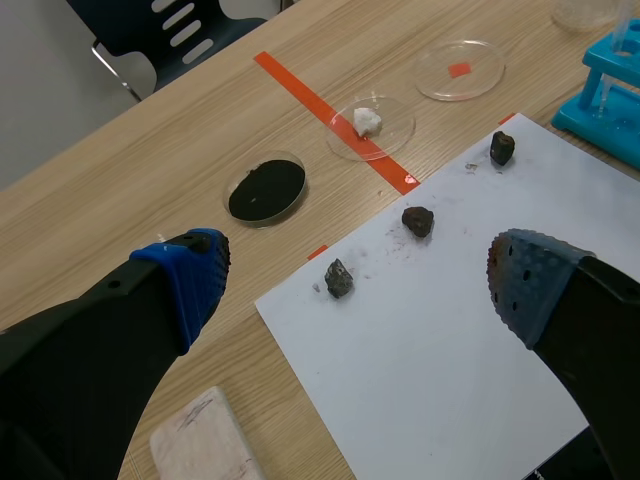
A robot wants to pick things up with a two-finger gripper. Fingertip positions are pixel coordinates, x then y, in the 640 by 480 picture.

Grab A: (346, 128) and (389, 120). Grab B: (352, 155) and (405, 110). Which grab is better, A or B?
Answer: A

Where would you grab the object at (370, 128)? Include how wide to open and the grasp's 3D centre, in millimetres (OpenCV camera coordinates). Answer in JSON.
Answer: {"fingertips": [[344, 130], [390, 118]], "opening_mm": 48, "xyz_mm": [45, -127, 404]}

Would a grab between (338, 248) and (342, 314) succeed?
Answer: Yes

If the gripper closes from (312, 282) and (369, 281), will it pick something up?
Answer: Yes

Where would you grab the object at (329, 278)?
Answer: [[321, 270], [360, 295]]

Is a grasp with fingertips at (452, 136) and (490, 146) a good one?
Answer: No

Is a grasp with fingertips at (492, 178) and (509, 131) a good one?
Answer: Yes

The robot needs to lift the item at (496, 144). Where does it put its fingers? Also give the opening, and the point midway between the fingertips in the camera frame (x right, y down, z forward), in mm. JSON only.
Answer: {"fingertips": [[477, 150], [525, 157]], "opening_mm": 40, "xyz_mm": [154, -81, 340]}

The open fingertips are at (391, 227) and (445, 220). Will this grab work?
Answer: Yes

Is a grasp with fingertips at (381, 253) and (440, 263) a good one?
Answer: No

